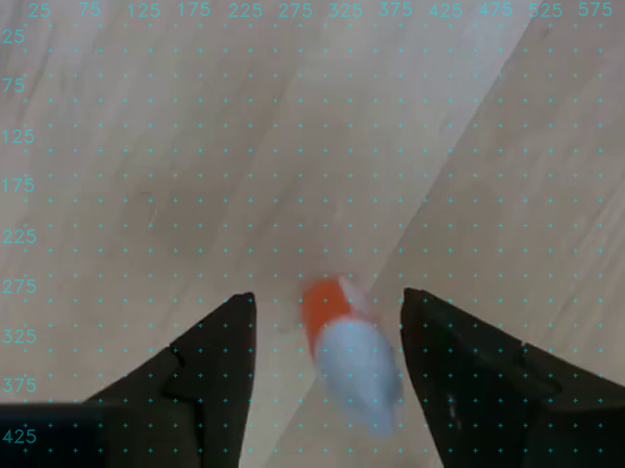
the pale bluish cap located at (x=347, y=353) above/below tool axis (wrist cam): Down: 0.007 m
